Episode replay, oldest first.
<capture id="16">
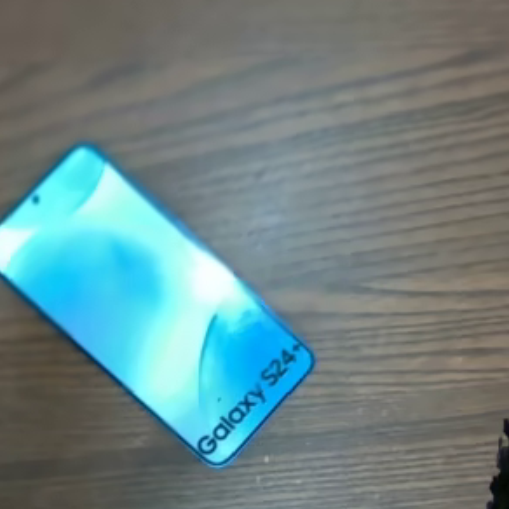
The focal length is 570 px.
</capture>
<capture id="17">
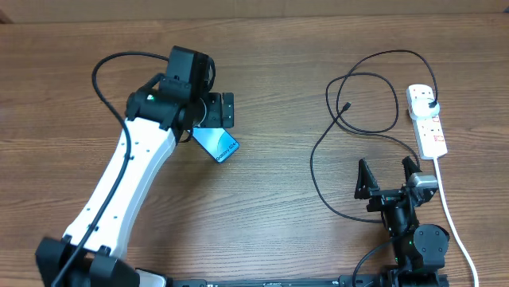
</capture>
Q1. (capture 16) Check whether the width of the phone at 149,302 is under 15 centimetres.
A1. yep

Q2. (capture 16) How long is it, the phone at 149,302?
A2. It measures roughly 15.6 centimetres.

